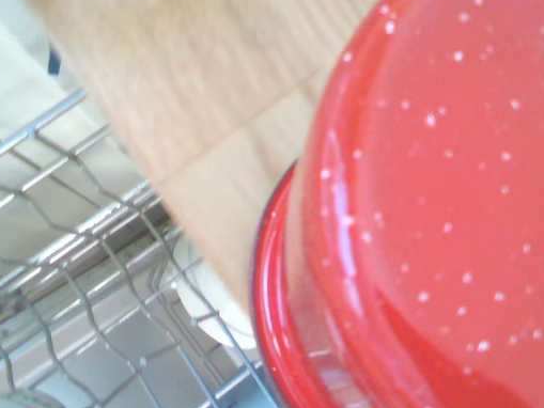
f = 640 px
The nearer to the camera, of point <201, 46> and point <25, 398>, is point <201, 46>.
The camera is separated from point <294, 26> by 16.7 centimetres.
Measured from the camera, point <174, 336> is 43.9 centimetres away.
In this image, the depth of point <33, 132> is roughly 29.2 centimetres.
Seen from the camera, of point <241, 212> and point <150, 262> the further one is point <150, 262>.
